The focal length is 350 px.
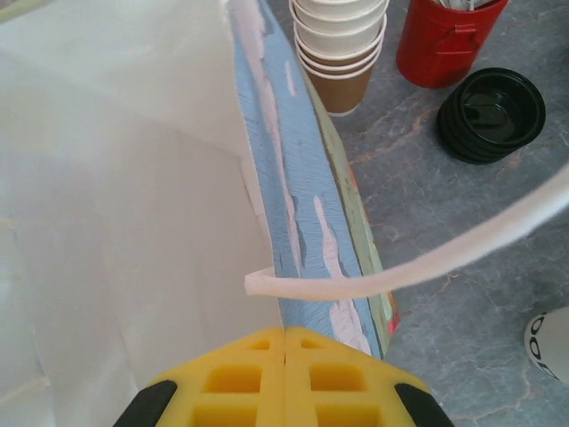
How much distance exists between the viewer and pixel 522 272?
355 mm

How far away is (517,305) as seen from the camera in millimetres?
347

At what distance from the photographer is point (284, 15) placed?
1.626ft

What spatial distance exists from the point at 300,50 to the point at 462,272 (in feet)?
0.922

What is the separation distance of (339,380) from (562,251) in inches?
15.63

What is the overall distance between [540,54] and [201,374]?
536 mm

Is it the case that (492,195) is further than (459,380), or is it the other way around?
(492,195)

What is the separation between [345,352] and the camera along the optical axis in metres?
0.075

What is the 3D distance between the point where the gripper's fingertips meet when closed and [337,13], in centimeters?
26.7

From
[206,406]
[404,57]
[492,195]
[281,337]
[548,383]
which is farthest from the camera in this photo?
[404,57]

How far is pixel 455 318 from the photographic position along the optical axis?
35.2 cm

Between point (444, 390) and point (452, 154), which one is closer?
point (444, 390)

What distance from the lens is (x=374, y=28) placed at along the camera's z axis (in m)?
0.303

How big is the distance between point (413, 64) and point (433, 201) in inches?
6.47

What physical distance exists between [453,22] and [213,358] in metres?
0.384

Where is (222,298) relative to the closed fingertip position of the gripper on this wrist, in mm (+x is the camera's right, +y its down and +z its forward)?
(-55, 44, 232)

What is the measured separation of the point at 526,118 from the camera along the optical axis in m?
0.357

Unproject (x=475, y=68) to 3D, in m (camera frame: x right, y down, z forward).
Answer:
(0.242, -0.181, 0.429)

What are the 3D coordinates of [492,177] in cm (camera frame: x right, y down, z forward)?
(23.8, -4.1, 38.7)

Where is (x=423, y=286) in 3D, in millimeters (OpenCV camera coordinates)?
(150, 75, 365)

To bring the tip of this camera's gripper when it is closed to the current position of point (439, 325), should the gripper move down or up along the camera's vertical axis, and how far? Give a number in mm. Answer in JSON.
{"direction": "down", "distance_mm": 77}

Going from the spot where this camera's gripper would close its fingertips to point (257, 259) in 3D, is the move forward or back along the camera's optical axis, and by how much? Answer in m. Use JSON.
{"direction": "forward", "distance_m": 0.241}

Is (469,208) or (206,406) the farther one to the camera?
(469,208)

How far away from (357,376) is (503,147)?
0.353 meters

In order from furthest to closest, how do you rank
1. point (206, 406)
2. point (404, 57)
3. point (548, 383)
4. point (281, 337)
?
point (404, 57), point (548, 383), point (281, 337), point (206, 406)

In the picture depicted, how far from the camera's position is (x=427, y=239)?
37.8cm

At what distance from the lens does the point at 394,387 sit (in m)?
0.062
